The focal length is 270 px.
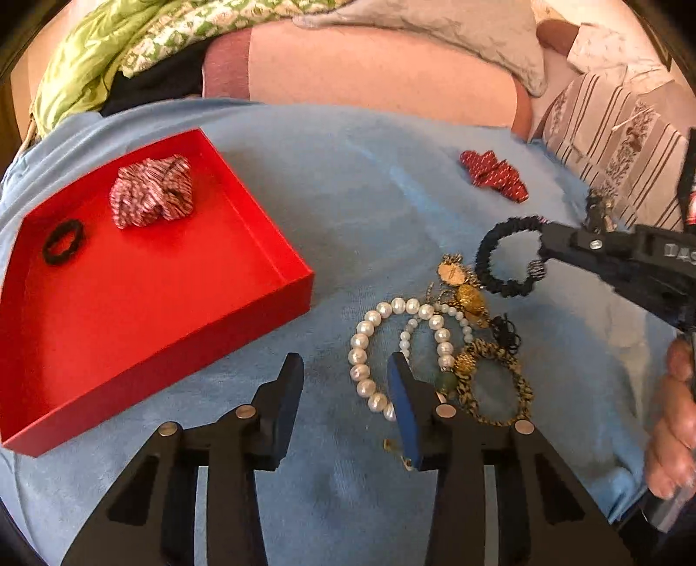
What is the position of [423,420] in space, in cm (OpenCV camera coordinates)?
(2.4, 4.1, 7.5)

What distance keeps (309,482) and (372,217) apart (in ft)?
0.632

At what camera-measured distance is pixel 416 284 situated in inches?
7.13

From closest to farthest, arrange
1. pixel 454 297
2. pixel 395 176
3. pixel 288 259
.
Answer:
1. pixel 288 259
2. pixel 454 297
3. pixel 395 176

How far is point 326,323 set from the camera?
0.504 ft

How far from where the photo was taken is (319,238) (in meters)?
0.192

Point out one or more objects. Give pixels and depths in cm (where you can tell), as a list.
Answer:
- small black hair tie (63, 242)
- pearl bracelet (366, 370)
- checked scrunchie (150, 192): 15.0 cm
- black beaded bracelet (500, 257)
- leopard-print bracelet (500, 388)
- red tray (261, 322): 13.0 cm

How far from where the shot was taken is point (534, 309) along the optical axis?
0.606ft

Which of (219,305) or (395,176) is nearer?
(219,305)

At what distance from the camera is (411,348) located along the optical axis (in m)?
0.152

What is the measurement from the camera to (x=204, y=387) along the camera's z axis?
0.389 feet

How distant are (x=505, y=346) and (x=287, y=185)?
217 millimetres

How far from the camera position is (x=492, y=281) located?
15.6 cm

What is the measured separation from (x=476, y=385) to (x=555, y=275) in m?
0.179

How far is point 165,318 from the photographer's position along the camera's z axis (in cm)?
13.3

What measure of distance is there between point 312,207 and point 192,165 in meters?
0.148

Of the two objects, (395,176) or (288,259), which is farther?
(395,176)

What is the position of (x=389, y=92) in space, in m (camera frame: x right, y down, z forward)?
(0.086, -0.396, 0.423)
